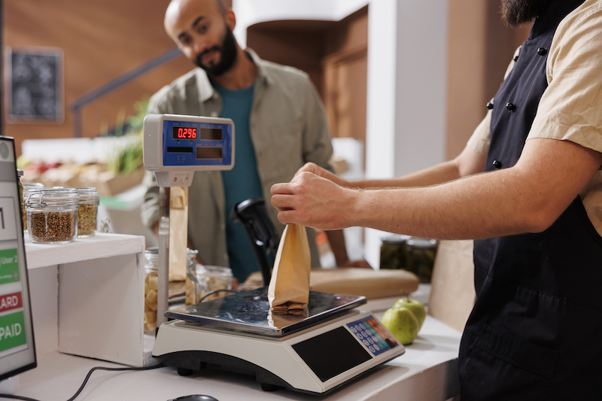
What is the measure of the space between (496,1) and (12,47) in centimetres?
624

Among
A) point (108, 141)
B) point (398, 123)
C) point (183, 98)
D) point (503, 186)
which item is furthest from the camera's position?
point (108, 141)

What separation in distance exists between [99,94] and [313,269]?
188 inches

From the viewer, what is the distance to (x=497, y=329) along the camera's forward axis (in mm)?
946

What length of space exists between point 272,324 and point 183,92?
4.78ft

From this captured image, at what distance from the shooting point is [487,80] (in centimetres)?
280

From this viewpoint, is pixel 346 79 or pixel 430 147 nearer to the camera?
pixel 430 147

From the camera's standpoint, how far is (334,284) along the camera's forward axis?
52.7 inches

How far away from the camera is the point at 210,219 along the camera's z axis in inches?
81.3

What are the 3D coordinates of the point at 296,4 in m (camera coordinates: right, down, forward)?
(-0.03, -1.39, 3.80)

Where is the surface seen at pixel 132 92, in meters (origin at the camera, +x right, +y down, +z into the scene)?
(-2.22, -1.42, 7.10)

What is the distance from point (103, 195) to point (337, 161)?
1.43 meters

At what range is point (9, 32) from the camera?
680 cm

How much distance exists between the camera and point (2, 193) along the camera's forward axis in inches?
27.9

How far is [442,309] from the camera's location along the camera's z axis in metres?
1.36

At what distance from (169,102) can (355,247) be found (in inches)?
71.4

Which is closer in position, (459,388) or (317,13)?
(459,388)

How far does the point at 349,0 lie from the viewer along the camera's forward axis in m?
3.51

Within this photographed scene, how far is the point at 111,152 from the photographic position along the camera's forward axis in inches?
135

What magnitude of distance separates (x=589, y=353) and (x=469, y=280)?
417 mm

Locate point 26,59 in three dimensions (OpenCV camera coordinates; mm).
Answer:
(-3477, -1793, 6820)

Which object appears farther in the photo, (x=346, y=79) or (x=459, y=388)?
(x=346, y=79)

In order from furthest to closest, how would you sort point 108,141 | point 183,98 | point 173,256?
1. point 108,141
2. point 183,98
3. point 173,256
